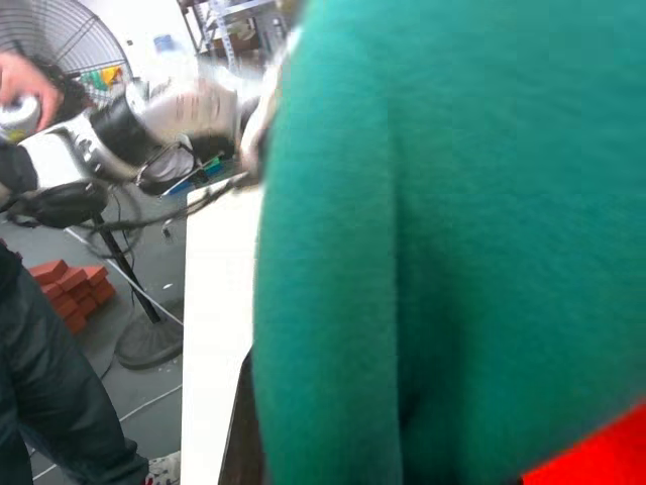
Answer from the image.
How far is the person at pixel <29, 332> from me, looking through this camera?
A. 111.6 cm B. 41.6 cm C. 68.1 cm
C.

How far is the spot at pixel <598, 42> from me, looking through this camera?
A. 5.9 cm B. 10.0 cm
A.

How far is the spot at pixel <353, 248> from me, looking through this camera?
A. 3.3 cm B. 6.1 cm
B.

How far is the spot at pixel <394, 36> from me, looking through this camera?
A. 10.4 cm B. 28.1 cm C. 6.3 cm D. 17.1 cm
C.

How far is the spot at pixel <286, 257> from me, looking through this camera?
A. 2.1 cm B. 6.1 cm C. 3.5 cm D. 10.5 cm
B.

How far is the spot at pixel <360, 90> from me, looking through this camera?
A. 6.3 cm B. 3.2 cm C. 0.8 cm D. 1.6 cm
A.

